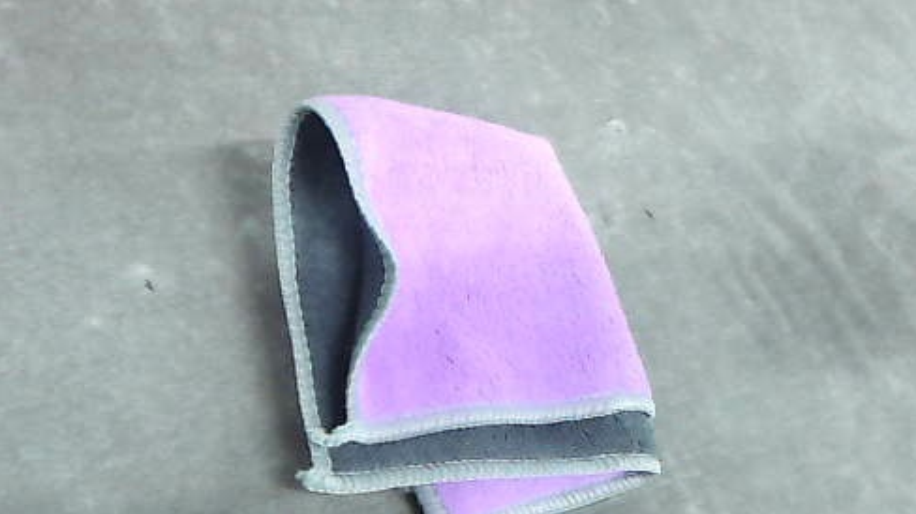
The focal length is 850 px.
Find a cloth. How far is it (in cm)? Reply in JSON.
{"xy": [466, 359], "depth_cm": 26.6}
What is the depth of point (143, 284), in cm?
27.1
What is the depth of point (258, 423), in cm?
26.5
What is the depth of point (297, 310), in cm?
27.0
